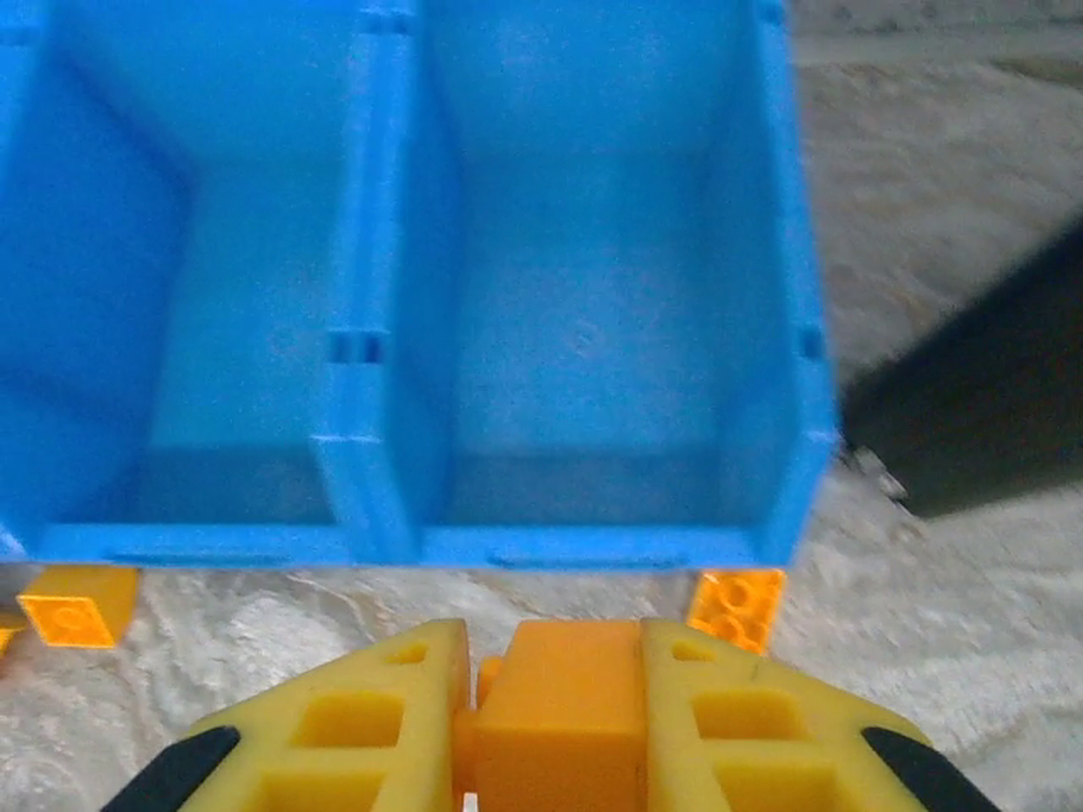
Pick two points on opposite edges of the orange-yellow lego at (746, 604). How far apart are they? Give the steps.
Real size ≈ 3.3 cm
Edge pixels: (696, 589), (776, 614)
Apparent size = sqrt((776 - 696)^2 + (614 - 589)^2) = 84 px
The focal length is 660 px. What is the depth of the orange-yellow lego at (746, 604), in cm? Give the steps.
Distance from the camera = focal length * real size / apparent size = 660 * 3.3 / 84 = 25.9 cm
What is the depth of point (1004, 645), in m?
0.283
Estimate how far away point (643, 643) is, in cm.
8.2
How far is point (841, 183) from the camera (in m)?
0.353
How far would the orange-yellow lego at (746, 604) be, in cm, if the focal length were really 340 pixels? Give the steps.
Distance from the camera = focal length * real size / apparent size = 340 * 3.3 / 84 = 13.4 cm
